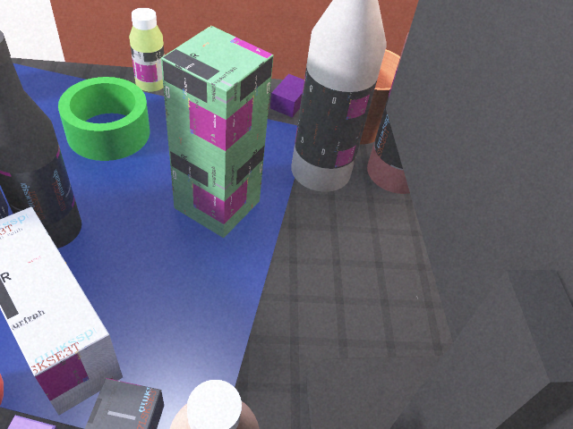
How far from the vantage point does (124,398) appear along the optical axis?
0.44 meters

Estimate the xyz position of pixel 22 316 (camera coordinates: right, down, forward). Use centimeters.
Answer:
(-20.7, 8.1, 42.6)

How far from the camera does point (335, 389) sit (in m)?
0.49

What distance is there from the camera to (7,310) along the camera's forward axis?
428mm

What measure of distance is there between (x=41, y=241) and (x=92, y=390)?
13.6 cm

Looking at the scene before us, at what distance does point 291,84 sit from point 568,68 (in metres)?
0.52

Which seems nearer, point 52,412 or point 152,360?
point 52,412

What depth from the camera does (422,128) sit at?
0.44m

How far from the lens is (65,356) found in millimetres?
409

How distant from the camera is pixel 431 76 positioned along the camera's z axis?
0.42 m

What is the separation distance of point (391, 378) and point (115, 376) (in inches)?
9.85

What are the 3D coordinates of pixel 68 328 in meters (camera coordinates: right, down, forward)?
(-0.170, 0.089, 0.424)

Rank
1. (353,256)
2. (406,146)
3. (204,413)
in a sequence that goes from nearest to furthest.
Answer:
(204,413) < (406,146) < (353,256)

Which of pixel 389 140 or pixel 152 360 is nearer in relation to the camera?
pixel 152 360

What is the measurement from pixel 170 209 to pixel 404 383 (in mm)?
313

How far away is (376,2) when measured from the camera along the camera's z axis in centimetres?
50.3

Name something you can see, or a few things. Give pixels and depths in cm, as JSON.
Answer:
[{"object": "bottle", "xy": [147, 50], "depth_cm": 70.0}, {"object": "block", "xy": [287, 96], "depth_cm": 73.0}, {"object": "box", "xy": [217, 126], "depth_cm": 48.1}]

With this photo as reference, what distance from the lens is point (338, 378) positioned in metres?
0.50
